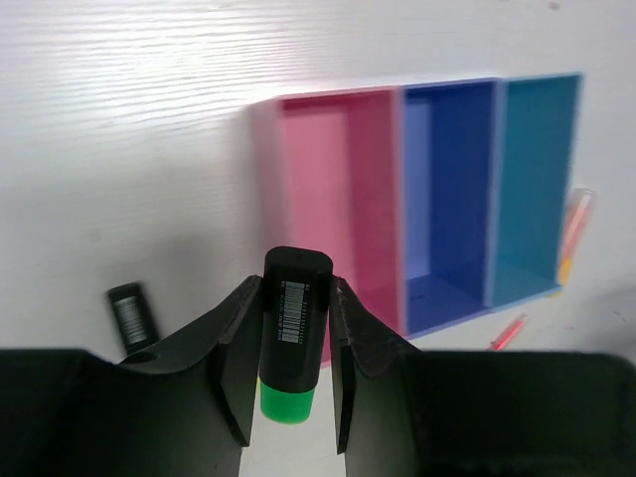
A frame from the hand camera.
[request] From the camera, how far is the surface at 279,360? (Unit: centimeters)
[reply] roughly 14.6 centimeters
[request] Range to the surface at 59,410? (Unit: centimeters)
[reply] roughly 3.5 centimeters
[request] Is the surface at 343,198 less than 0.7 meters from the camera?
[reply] yes
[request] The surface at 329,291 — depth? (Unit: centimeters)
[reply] roughly 14.0 centimeters
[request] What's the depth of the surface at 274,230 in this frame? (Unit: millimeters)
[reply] roughly 291 millimeters
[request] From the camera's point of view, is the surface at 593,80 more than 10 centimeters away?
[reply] yes
